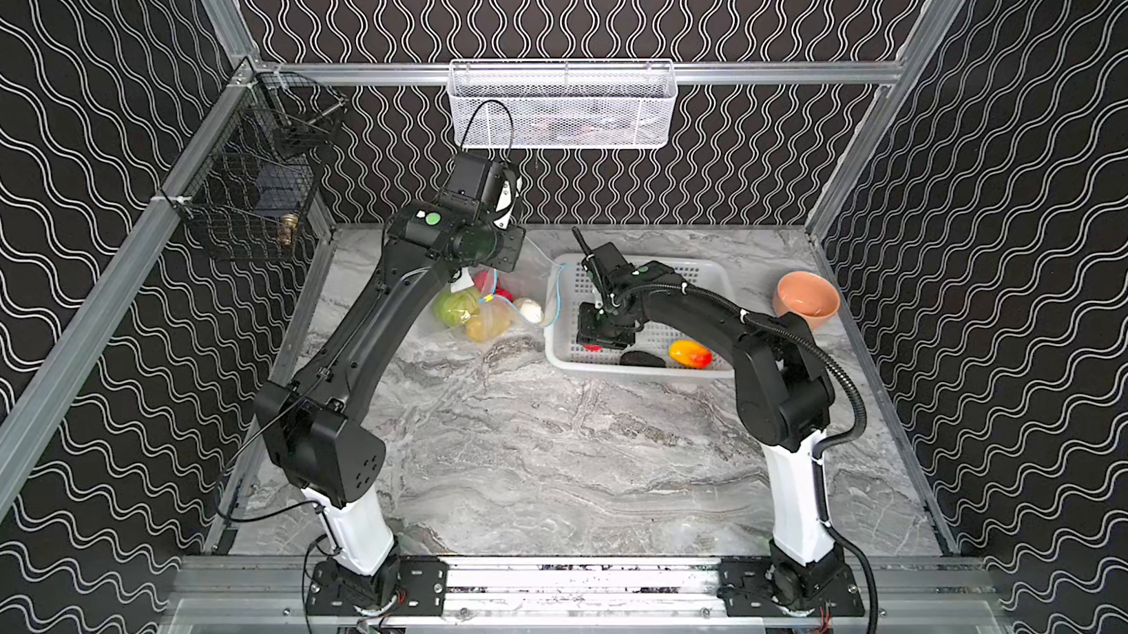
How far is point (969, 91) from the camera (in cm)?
81.9
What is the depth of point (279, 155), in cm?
93.1
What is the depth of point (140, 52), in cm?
70.4
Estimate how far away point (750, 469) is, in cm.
87.3
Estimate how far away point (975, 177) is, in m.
0.794
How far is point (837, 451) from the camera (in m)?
0.892
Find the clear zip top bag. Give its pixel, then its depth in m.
(505, 299), 0.816 m
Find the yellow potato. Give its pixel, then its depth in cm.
(492, 314), 78.6 cm
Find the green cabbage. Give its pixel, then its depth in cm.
(450, 309), 99.6 cm
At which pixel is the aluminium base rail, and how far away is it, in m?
(932, 590), 0.772 m
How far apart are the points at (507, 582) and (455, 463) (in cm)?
20.3
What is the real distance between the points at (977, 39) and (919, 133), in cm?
16.6
